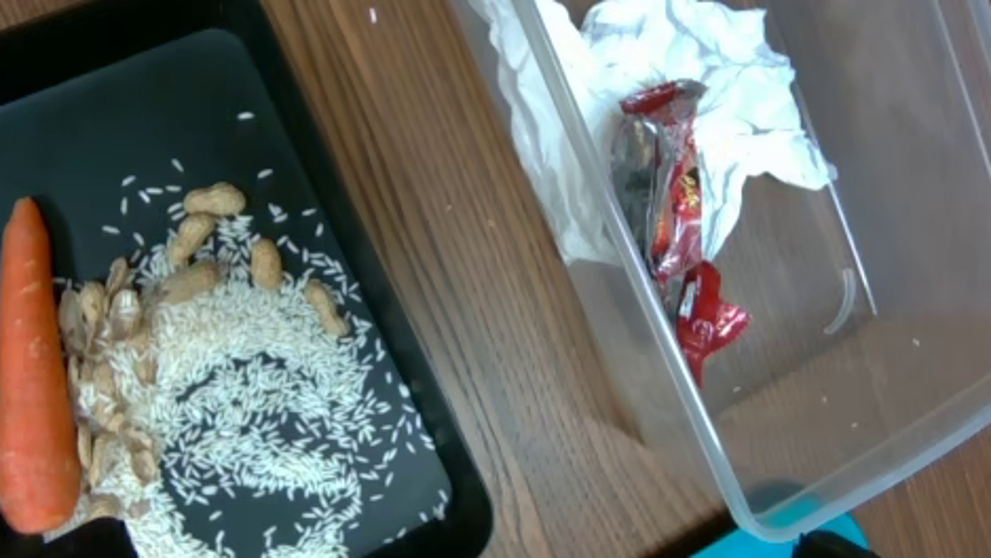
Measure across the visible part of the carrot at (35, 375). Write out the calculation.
Actual span ≈ 13.1 cm
Edge pixels: (35, 208), (35, 531)
Span in the image = 531 - 208 = 323 px
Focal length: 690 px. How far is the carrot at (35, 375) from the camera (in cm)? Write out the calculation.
Depth = focal length * actual span / span in the image = 690 * 13.1 / 323 = 28.0 cm
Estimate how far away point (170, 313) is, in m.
0.296
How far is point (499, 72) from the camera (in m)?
0.322
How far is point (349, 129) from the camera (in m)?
0.316
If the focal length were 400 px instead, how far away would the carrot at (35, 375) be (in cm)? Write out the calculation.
Depth = focal length * actual span / span in the image = 400 * 13.1 / 323 = 16.2 cm
